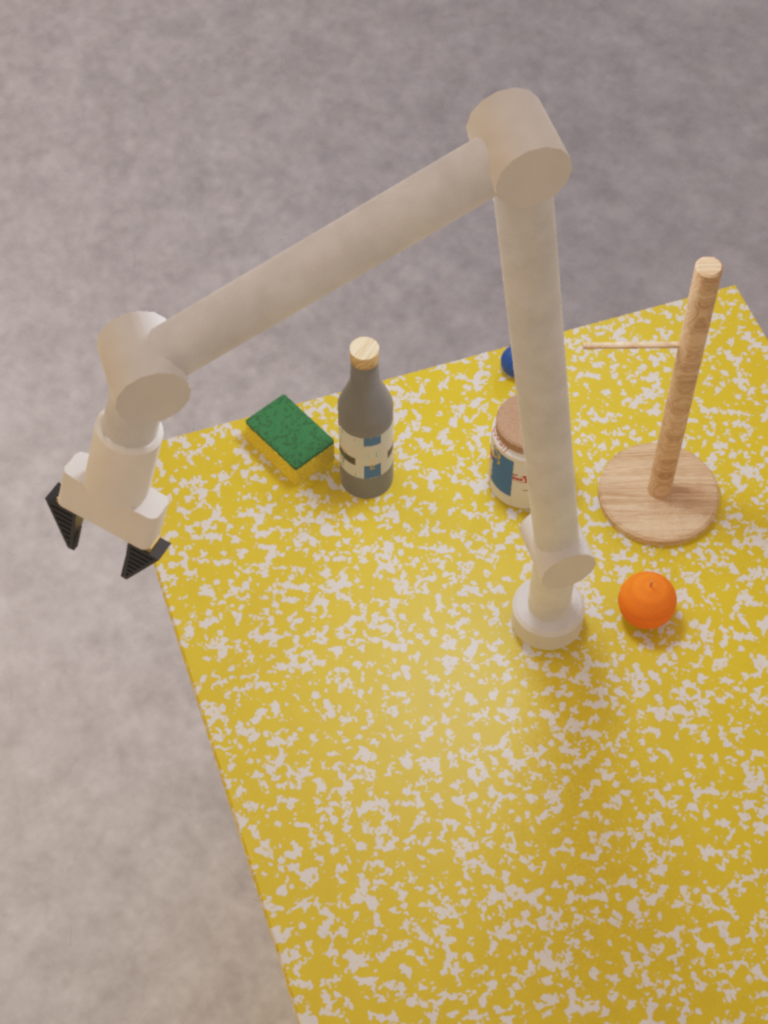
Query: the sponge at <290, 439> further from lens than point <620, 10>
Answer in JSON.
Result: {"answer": false}
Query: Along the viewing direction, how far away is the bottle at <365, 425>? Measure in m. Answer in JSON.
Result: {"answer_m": 1.87}
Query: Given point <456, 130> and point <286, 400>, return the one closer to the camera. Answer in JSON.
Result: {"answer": "point <286, 400>"}
